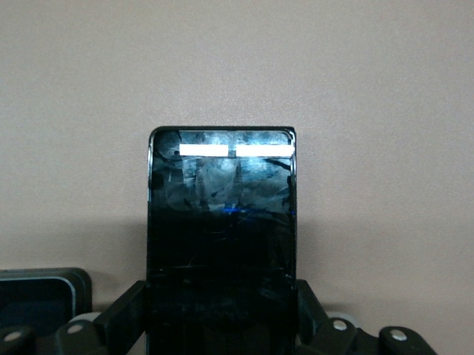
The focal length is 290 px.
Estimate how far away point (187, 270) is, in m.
0.125
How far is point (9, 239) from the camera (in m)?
0.144
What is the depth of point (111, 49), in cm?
14.6
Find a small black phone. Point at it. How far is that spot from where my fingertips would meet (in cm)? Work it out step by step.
Where the fingertips would meet: pixel (221, 289), depth ≈ 16.4 cm
Small black phone: pixel (221, 262), depth ≈ 12.5 cm
Forward = object depth - fingertip depth = 12.5 - 16.4 = -3.9 cm
Right of the fingertips ≈ 0.2 cm
Down from the fingertips ≈ -2.7 cm
Total distance = √(forward² + right² + down²) = √((-3.9)² + 0.2² + (-2.7)²) = 4.7 cm
